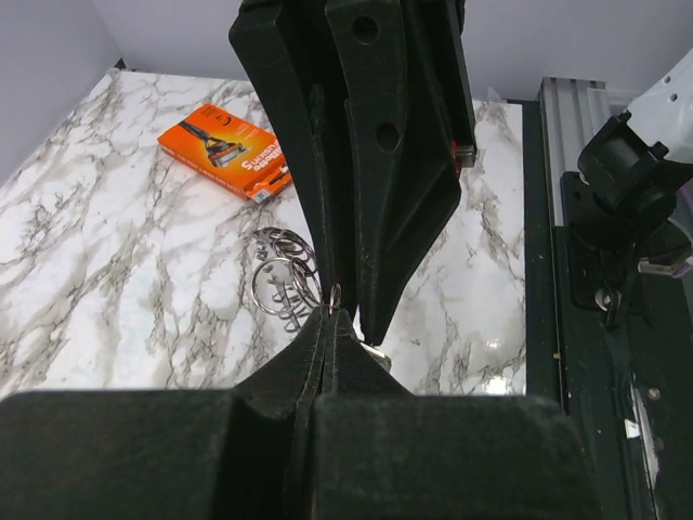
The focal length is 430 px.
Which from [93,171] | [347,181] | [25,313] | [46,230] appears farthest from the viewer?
[93,171]

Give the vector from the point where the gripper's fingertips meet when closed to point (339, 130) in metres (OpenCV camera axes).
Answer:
(0.002, -0.072, 0.017)

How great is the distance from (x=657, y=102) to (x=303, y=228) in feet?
1.22

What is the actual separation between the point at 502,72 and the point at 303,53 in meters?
0.63

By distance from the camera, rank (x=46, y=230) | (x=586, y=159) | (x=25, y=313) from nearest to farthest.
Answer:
1. (x=586, y=159)
2. (x=25, y=313)
3. (x=46, y=230)

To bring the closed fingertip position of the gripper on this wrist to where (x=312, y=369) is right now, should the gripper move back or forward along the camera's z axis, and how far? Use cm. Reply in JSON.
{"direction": "back", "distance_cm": 5.8}

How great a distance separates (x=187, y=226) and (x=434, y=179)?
437mm

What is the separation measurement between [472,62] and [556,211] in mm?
300

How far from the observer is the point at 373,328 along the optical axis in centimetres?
16.3

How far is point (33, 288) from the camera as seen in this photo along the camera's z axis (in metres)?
0.49

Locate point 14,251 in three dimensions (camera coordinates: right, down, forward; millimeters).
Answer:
(-419, -17, 525)

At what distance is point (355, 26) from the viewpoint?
0.12 m

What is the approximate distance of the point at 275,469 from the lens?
0.05 meters

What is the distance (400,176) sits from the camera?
0.15 metres

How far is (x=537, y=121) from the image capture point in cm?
62.3

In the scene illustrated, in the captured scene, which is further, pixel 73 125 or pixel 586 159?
pixel 73 125

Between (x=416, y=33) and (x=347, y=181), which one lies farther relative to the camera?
(x=347, y=181)

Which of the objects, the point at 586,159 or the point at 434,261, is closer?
the point at 586,159

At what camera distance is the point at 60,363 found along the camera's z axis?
1.437ft

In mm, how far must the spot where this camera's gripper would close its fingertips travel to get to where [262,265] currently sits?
347

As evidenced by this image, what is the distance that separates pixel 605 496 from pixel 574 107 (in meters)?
0.53

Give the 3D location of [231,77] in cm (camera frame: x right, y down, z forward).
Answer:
(-21.7, -34.5, 77.5)

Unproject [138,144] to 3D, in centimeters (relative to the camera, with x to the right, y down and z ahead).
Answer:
(-31.7, -18.0, 63.1)

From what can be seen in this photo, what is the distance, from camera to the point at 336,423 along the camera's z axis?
3.3cm

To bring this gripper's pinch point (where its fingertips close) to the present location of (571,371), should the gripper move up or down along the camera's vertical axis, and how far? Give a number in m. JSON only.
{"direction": "down", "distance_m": 0.085}

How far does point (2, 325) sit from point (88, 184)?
0.22m

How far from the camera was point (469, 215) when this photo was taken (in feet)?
1.72
